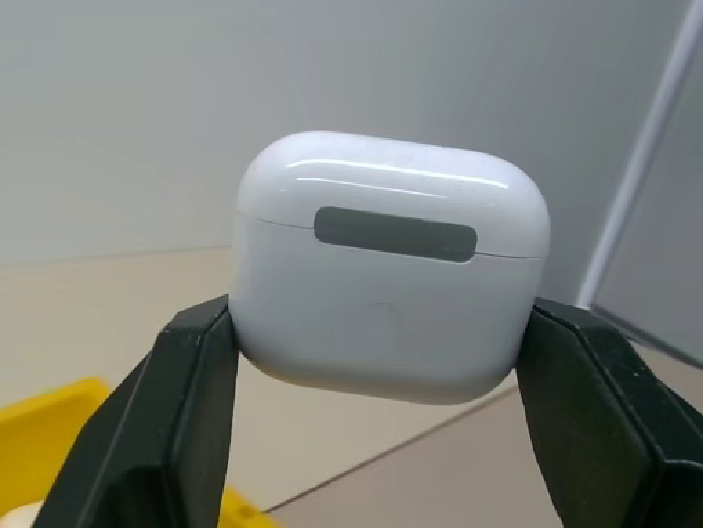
<question>Camera distance of the case at (390, 271)?
A. 3.4 in B. 6.3 in C. 1.8 in D. 11.8 in</question>
<answer>A. 3.4 in</answer>
<question>How far would I have to move to get from pixel (533, 430) to the case at (390, 271) in a straight line?
A. 0.8 in B. 1.4 in</question>
<answer>B. 1.4 in</answer>
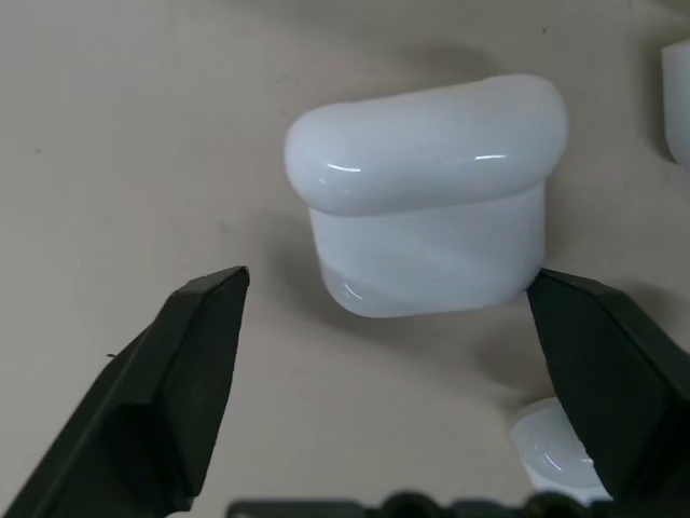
<question>Camera distance of pixel (639, 257)?
A. 3.9 in B. 6.9 in</question>
<answer>A. 3.9 in</answer>
<question>How far would I have to move to get from pixel (513, 81) to the case at (426, 194) in a straight line?
A. 0.5 in B. 1.6 in C. 0.9 in D. 2.9 in</question>
<answer>C. 0.9 in</answer>
